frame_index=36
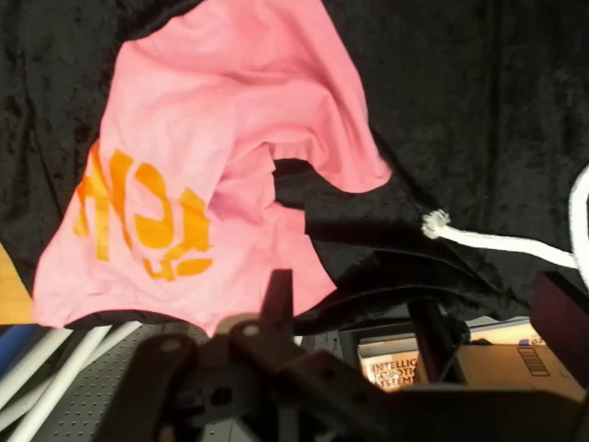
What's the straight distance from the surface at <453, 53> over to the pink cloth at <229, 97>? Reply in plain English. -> They're about 17.2 centimetres apart.
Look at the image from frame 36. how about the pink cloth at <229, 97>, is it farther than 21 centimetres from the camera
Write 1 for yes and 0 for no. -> 1
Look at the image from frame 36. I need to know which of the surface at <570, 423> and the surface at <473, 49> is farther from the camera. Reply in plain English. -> The surface at <473, 49>, by depth.
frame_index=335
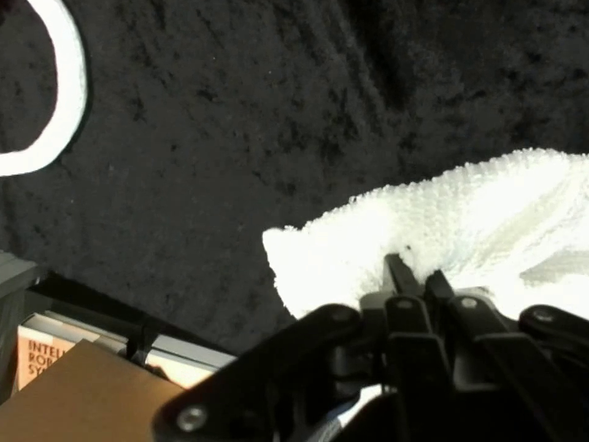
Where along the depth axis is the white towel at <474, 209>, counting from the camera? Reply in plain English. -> It's about 16.3 centimetres away.
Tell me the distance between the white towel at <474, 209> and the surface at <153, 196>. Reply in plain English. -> Roughly 19.6 centimetres.
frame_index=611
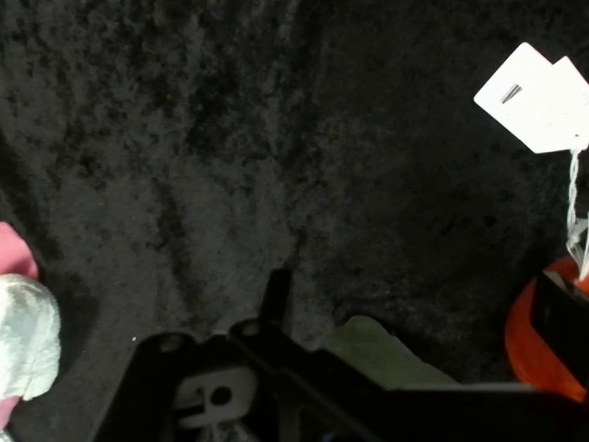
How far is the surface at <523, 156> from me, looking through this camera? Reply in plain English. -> It's 20.9 centimetres away.
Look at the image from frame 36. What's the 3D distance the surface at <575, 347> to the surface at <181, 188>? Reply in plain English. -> 25.3 centimetres
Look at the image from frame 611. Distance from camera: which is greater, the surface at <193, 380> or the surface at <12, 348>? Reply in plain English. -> Farther: the surface at <12, 348>
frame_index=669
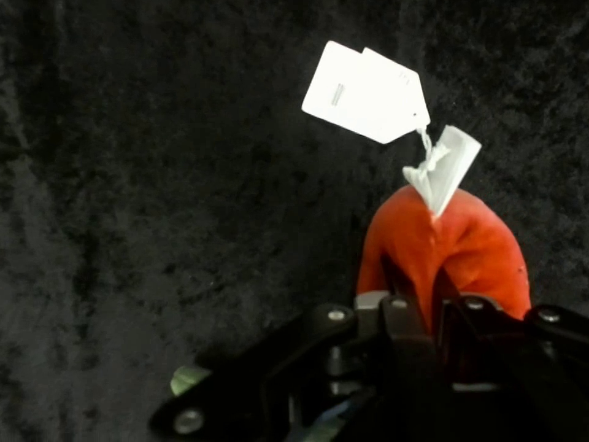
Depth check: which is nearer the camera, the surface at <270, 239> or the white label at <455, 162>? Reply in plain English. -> The white label at <455, 162> sits closer.
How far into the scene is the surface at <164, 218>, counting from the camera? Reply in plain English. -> 20.3 centimetres from the camera.
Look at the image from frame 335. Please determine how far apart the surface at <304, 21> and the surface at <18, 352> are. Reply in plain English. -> approx 86.0 centimetres
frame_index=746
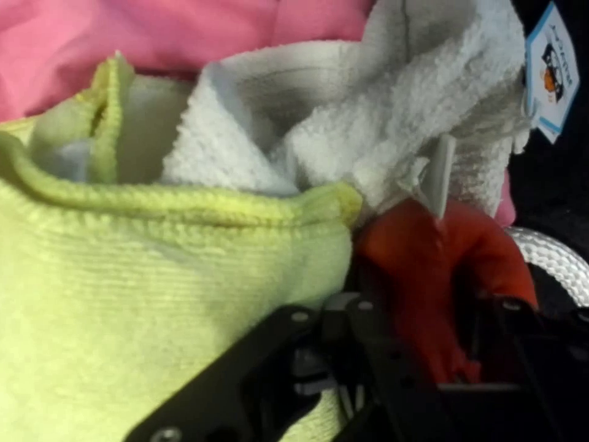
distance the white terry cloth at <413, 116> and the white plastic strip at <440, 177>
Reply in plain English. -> Estimated: 2.2 centimetres.
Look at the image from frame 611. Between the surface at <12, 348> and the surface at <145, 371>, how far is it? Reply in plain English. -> ~17.4 centimetres
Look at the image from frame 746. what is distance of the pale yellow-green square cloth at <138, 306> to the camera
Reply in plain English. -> I'd say 11.6 centimetres.
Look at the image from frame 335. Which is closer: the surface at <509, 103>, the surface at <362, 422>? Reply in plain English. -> The surface at <362, 422>, it seems.
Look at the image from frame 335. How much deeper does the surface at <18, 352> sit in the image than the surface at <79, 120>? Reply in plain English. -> The gap is 57.3 centimetres.
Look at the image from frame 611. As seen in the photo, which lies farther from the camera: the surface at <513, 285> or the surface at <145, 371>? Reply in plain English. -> It would be the surface at <513, 285>.
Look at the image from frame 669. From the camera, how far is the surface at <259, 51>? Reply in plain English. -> It's about 19.7 centimetres away.
